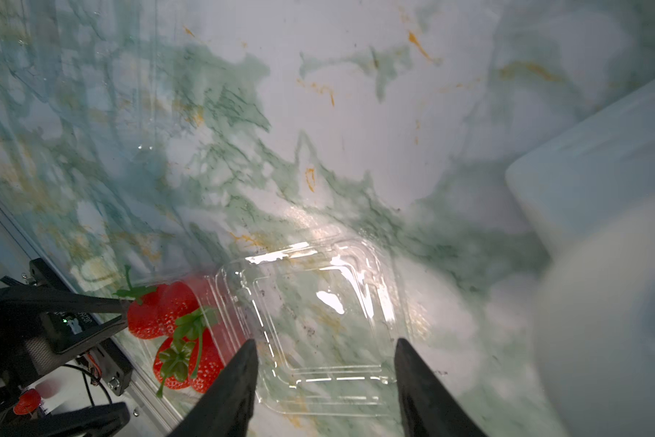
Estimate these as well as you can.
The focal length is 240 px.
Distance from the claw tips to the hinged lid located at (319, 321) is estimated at 5.5cm.
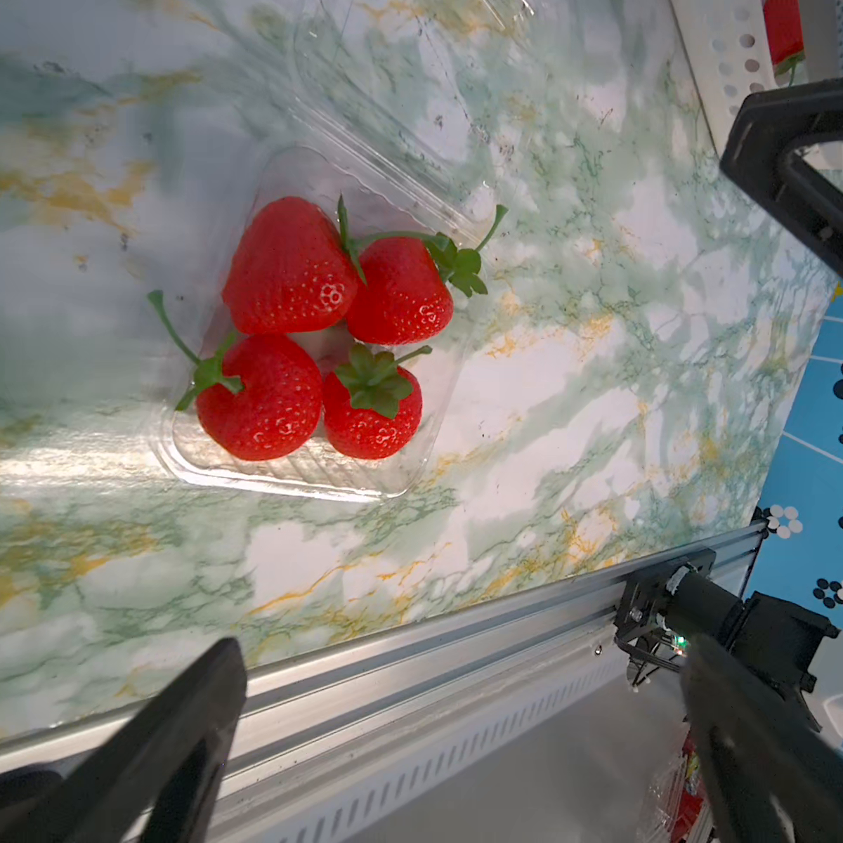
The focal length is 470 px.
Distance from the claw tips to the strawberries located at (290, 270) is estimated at 11.6cm.
